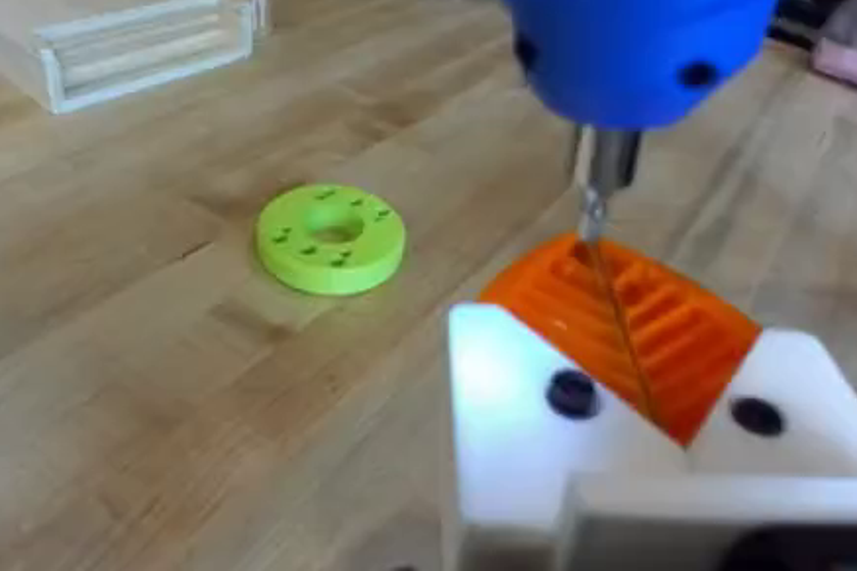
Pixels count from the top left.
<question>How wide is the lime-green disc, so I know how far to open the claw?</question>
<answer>89 mm.</answer>
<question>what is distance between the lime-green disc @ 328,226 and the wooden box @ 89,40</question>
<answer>266 mm.</answer>
